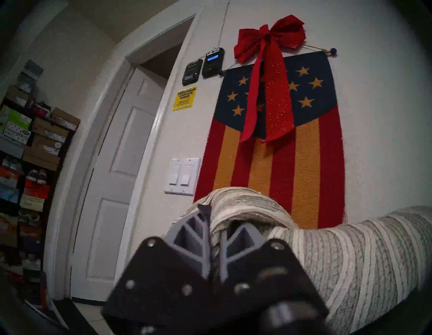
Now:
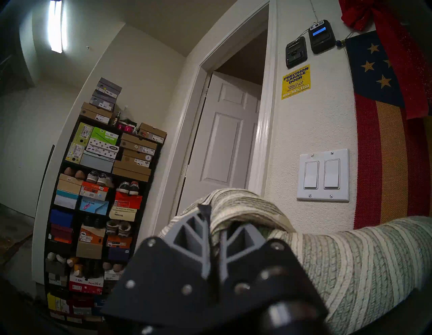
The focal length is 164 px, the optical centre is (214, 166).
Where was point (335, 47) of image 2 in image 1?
[218, 75]
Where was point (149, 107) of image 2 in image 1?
[67, 90]
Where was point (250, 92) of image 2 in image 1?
hidden
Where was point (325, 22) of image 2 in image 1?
[220, 49]
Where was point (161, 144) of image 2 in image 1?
[73, 131]
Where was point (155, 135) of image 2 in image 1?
[68, 122]
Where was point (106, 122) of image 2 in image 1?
[23, 105]
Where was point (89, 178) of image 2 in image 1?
[4, 163]
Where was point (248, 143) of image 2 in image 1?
hidden
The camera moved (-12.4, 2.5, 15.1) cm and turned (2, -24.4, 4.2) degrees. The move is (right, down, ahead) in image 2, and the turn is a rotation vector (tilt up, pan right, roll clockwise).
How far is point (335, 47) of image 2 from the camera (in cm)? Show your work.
Same point in image 1: (218, 75)
Lens distortion: too large to triangulate
Depth ≈ 39.2 cm
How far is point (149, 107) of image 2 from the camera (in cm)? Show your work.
Same point in image 1: (67, 90)
Lens distortion: too large to triangulate
Depth ≈ 168.1 cm
